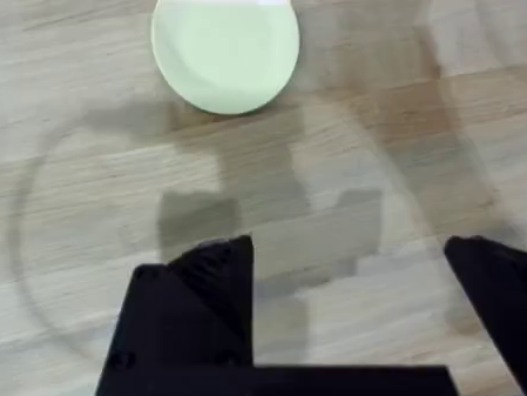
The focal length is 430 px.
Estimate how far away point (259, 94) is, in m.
0.343
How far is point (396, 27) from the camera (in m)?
0.359
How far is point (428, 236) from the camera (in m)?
0.391
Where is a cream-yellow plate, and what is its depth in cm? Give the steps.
Pixel: (224, 40)
Opposite edges: (155, 56), (297, 56)
Apparent size = 297 - 155 = 142 px
Actual size ~ 11.1 cm
Depth = focal length * actual size / apparent size = 430 * 11.1 / 142 = 33.6 cm
